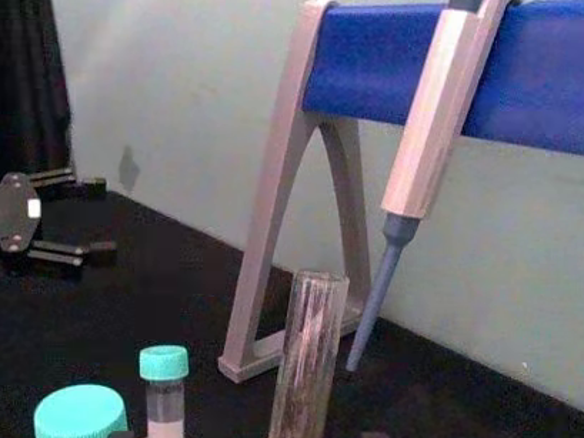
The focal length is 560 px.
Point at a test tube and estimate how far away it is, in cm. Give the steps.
Location: (319, 293)
Opposite edges: (272, 414), (323, 423)
Span in pixels = √((323 - 272)² + (423 - 414)²) = 52 px
Actual span ≈ 1.7 cm
Distance = focal length · actual span / span in pixels = 560 · 1.7 / 52 = 18.3 cm
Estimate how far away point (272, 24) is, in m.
0.558
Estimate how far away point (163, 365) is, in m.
0.244
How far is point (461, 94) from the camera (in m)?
0.277
